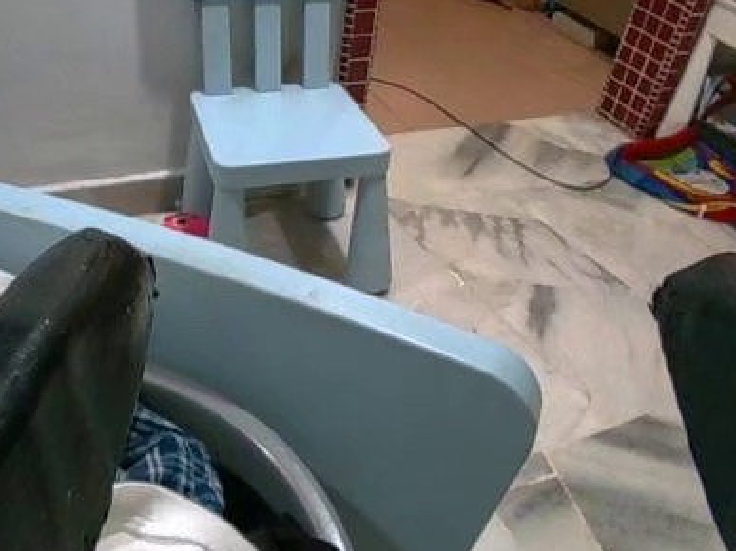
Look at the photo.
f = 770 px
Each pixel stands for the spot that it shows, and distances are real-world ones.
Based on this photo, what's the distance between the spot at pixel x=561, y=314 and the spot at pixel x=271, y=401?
42.8 in
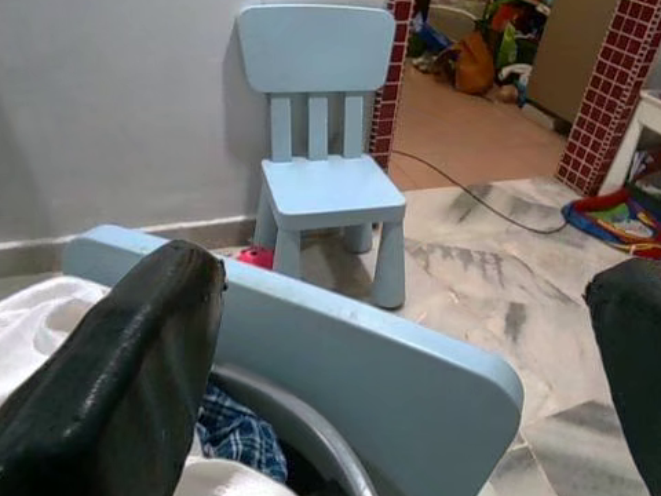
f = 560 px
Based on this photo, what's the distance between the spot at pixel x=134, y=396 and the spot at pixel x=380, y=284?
49.9 in
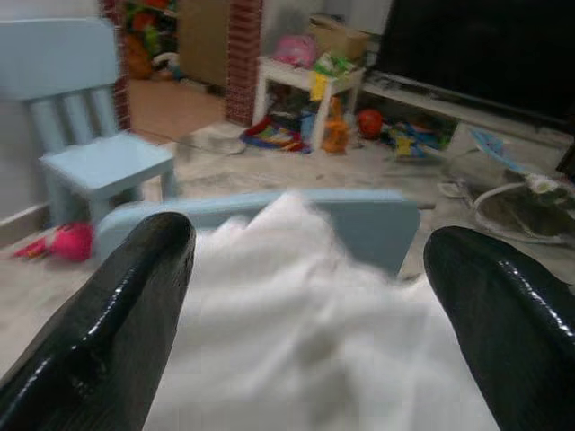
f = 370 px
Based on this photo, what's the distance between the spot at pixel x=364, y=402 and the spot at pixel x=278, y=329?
1.9 in
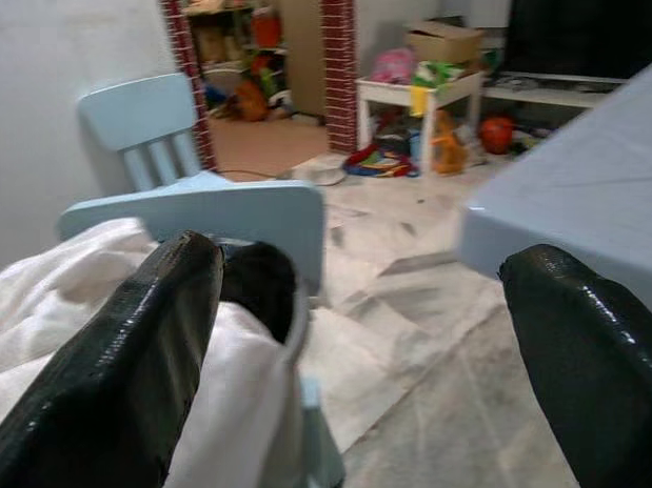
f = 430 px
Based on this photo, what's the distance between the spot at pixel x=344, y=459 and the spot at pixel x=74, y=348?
37.3 in
